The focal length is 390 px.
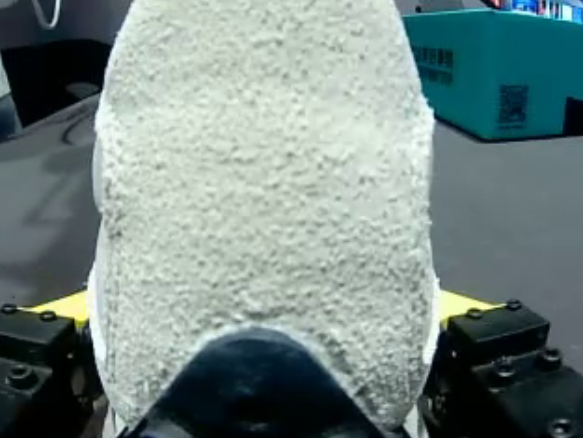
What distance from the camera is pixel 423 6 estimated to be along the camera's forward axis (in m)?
0.822

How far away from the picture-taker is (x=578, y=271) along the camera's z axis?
16.8 cm

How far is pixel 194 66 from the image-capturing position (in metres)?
0.060

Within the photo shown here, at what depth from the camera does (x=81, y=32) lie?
2145 millimetres

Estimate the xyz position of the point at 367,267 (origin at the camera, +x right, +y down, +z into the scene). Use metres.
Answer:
(0.013, 0.008, 0.064)

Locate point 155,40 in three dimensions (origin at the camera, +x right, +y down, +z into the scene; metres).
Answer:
(-0.023, -0.030, 0.059)

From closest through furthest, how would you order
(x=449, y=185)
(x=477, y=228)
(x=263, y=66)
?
(x=263, y=66) → (x=477, y=228) → (x=449, y=185)

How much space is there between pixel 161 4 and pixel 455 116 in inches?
17.66

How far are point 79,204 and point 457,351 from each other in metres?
0.271

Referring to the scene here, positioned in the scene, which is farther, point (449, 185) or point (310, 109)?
point (449, 185)

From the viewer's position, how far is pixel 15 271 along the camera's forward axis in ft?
0.587

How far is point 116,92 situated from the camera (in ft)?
0.204

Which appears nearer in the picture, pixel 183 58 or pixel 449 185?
pixel 183 58

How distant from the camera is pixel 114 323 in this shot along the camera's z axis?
0.215 feet

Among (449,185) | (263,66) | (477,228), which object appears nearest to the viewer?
(263,66)

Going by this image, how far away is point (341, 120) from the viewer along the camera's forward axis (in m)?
0.062

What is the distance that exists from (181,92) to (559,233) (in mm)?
237

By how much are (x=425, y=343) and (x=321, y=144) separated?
0.140 ft

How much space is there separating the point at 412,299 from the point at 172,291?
0.041 meters

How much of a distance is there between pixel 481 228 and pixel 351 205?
191mm

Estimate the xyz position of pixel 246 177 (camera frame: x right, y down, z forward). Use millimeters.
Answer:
(-7, -6, 60)

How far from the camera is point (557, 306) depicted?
0.149 m

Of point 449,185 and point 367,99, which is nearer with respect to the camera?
point 367,99
